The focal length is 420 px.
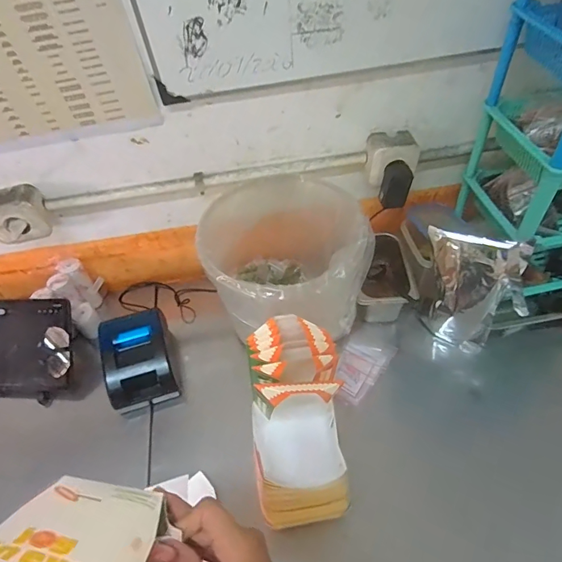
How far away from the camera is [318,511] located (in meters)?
0.556

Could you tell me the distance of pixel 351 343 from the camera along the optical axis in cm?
77.7

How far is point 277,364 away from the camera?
0.495 meters

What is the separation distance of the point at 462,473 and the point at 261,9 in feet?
3.710

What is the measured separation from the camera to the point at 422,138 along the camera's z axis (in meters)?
0.744

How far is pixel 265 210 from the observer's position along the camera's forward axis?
30.80 inches

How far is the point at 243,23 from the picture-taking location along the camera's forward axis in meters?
0.559

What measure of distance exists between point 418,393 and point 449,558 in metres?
0.408

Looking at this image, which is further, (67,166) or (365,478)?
(365,478)

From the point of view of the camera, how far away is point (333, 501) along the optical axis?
540mm

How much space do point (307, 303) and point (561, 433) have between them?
758mm

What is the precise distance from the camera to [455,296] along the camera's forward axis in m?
0.719

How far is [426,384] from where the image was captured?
1.240 meters

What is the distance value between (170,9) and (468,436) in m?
1.142

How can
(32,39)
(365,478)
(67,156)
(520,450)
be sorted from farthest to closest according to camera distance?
(365,478), (520,450), (67,156), (32,39)

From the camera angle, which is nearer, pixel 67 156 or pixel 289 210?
pixel 67 156

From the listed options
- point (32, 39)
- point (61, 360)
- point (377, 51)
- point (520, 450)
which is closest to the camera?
point (32, 39)

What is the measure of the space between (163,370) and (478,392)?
84.1 centimetres

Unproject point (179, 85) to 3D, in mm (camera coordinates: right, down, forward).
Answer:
(-146, -280, 607)

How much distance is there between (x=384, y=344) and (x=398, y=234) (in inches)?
9.35

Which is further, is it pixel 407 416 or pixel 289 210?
pixel 407 416

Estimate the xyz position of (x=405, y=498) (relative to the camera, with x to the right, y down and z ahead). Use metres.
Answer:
(0.330, 0.580, 1.131)

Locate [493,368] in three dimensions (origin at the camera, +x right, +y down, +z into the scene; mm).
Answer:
(553, 229, 1108)
